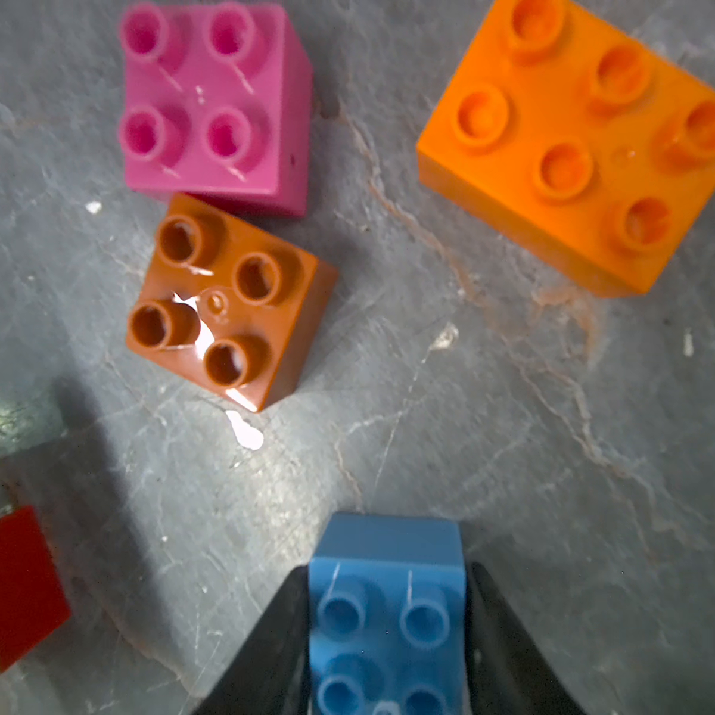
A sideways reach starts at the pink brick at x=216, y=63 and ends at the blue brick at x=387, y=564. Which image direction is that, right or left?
right
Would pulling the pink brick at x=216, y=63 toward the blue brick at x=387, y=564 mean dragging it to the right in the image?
yes
